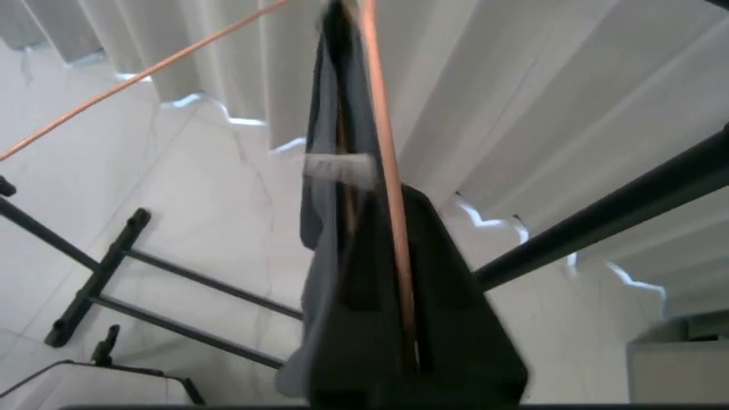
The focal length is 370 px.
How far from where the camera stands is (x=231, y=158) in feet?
4.168

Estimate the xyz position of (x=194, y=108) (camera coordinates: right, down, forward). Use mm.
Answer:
(-603, -343, 1319)

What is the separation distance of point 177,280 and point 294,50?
728 millimetres

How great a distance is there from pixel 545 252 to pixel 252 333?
96.8cm

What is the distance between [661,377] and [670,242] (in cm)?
43.4

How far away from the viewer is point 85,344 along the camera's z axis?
95.3 cm

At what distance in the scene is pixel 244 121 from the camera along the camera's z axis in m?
1.329

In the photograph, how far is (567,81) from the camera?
30.18 inches

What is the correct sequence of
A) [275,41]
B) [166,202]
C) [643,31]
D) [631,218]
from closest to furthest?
[631,218], [643,31], [275,41], [166,202]

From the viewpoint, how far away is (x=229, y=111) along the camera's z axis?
130.2 cm

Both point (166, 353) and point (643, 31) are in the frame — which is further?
point (166, 353)

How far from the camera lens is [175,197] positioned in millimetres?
1171

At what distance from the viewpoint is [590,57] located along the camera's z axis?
70.9cm

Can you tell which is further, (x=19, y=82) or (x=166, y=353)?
(x=19, y=82)

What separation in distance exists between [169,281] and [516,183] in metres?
1.076

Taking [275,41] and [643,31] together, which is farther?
[275,41]

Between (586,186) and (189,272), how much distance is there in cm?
118.2

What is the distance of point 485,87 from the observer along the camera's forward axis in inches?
32.83

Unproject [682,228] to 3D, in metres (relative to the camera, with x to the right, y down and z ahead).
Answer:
(0.942, 0.072, 1.071)

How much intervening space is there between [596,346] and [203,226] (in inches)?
54.70

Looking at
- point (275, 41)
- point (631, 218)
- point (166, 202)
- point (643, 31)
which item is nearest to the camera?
point (631, 218)

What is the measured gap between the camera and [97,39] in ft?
4.131

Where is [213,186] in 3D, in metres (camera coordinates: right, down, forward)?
(-0.489, -0.059, 1.213)
